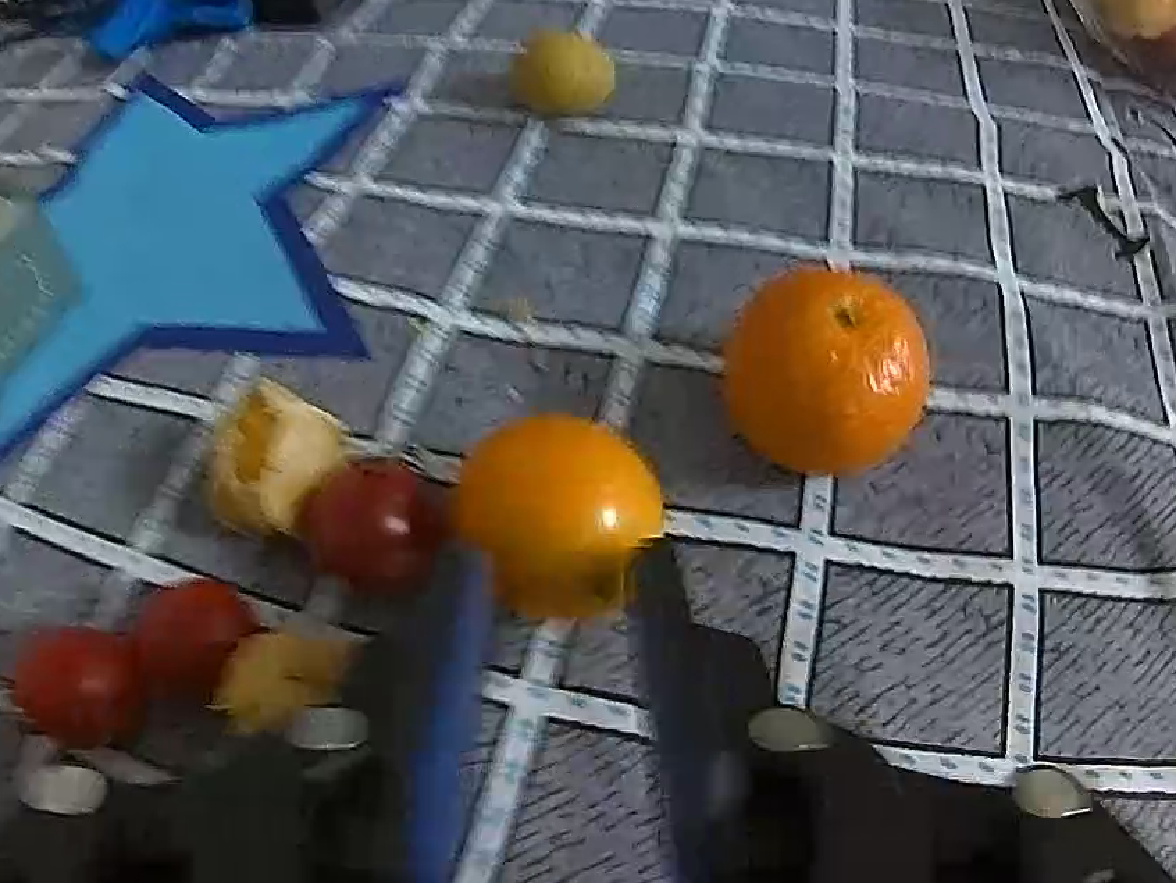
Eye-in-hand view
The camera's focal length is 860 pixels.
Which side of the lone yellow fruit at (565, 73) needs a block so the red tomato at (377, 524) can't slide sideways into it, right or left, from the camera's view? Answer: Left
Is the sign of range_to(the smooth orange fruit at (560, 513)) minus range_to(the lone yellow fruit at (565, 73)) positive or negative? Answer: Negative
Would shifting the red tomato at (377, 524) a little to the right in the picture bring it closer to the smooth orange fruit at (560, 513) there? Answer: Yes
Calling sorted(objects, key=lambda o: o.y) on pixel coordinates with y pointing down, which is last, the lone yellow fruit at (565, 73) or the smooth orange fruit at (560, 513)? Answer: The smooth orange fruit
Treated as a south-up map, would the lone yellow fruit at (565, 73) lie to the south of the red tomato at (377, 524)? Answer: Yes
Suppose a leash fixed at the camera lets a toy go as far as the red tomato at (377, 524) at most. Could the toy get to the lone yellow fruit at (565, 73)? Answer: No
